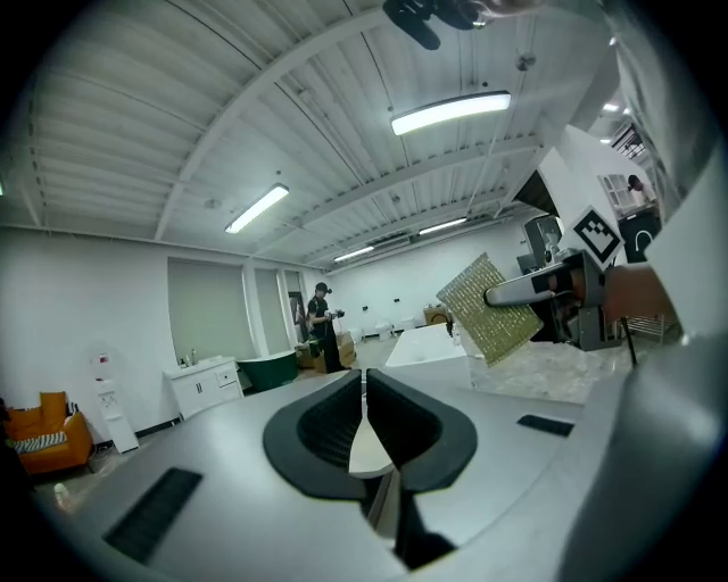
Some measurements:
Taking depth into account, the scrubber at (491, 310) and pixel (279, 143) are 2.12 metres apart.
Taking depth into account, pixel (408, 171) and pixel (333, 197) are 1.20 metres apart.
Taking depth into account, pixel (507, 201) and pixel (431, 264) are 2.60 metres apart.
Taking depth into account, pixel (224, 223) and pixel (347, 197) are 2.03 metres apart.
Pixel (224, 223) lies at roughly 2.24 metres from the camera.
